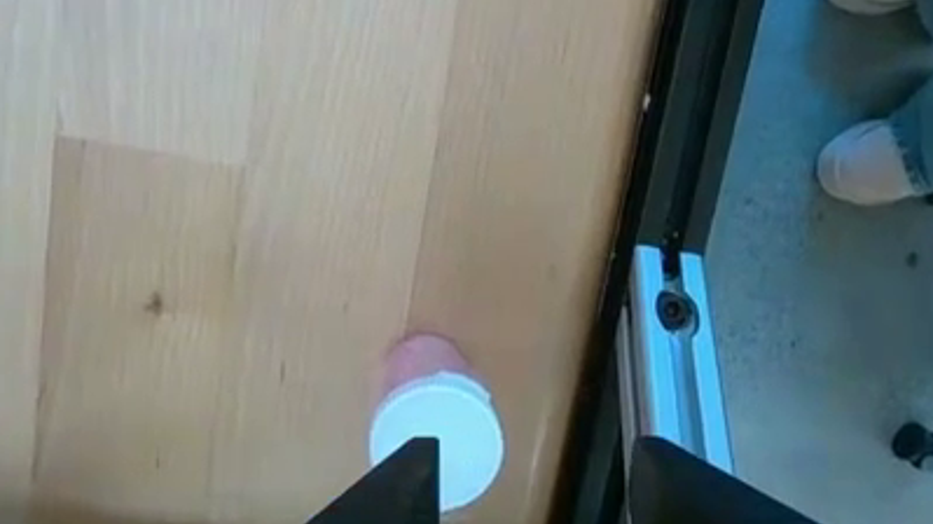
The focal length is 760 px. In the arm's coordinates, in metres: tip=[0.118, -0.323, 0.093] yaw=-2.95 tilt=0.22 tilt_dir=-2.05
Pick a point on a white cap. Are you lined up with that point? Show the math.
White cap: at (440, 405)
Where the gripper would land: (484, 404)
Offset right in the image: about -0.009 m
Offset up in the image: about 0.000 m
Image right, in the arm's axes = (cos(yaw), sin(yaw)) = (cos(-2.95), sin(-2.95)) = (-0.982, -0.190)
Image up, in the arm's axes = (-sin(yaw), cos(yaw)) = (0.190, -0.982)
Move = offset right * image right + offset up * image up = -0.009 * (-0.982, -0.190) + 0.000 * (0.190, -0.982) = (0.009, 0.002) m
Target = tip + move = (0.118, -0.323) + (0.009, 0.002) = (0.127, -0.321) m
Length of the move = sqrt(0.009^2 + 0.002^2) = 0.009 m
Lined up (within 0.02 m)? 0.009 < 0.02, so yes
